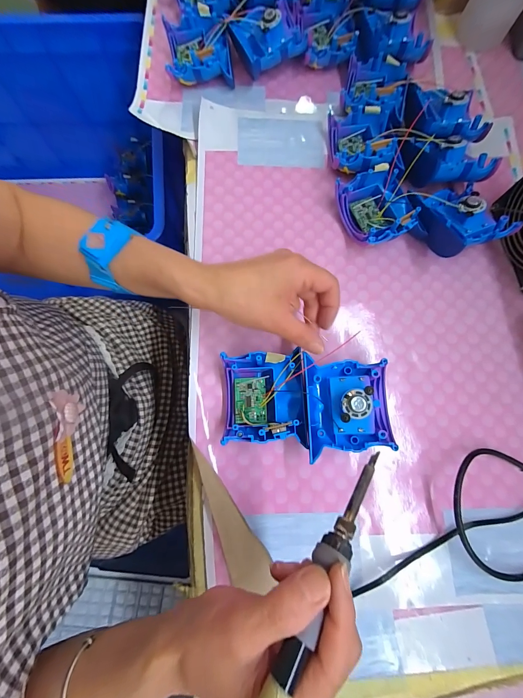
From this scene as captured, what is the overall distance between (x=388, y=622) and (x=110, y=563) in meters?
0.673

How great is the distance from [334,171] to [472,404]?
0.310 meters

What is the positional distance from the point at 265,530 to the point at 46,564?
0.168 m

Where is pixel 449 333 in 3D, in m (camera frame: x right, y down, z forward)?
(0.209, -0.018, 0.324)

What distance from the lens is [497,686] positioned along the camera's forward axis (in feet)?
0.837

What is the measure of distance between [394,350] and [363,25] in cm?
41.8

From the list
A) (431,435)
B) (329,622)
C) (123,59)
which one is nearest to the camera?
(329,622)

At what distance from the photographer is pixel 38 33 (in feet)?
1.783

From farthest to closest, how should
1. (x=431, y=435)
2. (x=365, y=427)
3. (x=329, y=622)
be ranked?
1. (x=431, y=435)
2. (x=365, y=427)
3. (x=329, y=622)

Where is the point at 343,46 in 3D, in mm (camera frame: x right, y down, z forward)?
(104, -378, 358)

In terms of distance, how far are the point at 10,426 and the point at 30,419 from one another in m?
0.013

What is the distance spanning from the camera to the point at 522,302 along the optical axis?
0.333 m

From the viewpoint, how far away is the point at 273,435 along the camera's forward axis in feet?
0.872

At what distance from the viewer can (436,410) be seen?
0.999 ft

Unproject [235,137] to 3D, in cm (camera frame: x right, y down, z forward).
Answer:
(-3.1, -26.6, 36.5)

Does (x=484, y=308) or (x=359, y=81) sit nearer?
(x=484, y=308)

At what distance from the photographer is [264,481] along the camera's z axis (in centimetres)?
29.0

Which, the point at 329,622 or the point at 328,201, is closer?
the point at 329,622

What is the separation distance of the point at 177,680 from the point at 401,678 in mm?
204

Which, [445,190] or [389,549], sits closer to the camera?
[389,549]

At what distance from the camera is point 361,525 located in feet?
0.926

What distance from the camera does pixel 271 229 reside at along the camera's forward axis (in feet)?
1.136

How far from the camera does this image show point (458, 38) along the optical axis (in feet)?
1.353
